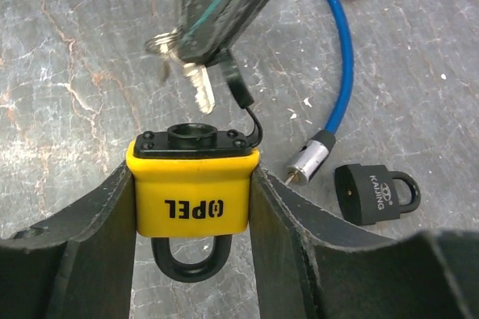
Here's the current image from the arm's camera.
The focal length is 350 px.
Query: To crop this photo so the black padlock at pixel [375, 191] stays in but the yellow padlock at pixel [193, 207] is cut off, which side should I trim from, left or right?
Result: Left.
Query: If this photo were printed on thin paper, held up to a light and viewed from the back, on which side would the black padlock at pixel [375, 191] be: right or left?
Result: Left.
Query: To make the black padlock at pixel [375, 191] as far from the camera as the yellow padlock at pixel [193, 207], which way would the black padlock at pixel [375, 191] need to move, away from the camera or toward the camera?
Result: Toward the camera.
